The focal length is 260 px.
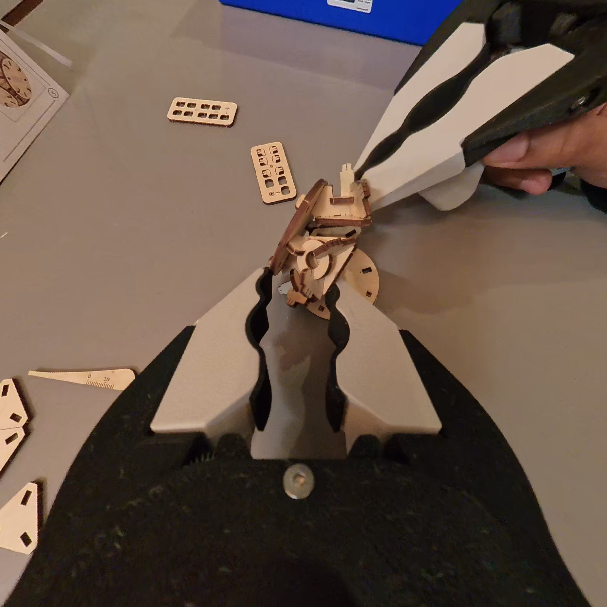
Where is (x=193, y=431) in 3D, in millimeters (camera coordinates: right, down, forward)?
(-26, 30, 63)

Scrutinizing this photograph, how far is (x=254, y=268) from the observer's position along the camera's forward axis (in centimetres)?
17.3

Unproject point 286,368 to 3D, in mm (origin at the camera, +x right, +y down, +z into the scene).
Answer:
(-10, 38, 153)

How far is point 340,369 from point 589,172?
182mm

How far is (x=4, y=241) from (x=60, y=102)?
0.428ft

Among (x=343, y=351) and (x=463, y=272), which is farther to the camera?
(x=463, y=272)

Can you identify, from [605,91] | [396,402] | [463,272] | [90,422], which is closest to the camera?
[396,402]

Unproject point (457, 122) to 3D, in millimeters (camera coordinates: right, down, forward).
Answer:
(66, -77, 112)

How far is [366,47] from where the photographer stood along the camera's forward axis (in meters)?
0.243

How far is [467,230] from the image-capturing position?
0.598ft

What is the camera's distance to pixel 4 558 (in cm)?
12.5

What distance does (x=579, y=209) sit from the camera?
187mm

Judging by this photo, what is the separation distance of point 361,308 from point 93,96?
29.3cm

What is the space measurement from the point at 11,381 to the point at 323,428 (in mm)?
175

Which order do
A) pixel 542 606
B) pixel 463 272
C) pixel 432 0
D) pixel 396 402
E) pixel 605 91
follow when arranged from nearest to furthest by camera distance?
pixel 542 606, pixel 396 402, pixel 605 91, pixel 463 272, pixel 432 0

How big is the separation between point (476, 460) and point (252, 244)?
0.160 m

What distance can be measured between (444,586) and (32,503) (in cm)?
18.6

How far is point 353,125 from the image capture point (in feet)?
0.699

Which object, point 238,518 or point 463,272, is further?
point 463,272

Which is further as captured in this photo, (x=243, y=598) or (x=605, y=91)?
(x=605, y=91)

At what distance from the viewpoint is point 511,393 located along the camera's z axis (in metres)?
0.149

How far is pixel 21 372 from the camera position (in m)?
0.152

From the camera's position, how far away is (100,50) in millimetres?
241
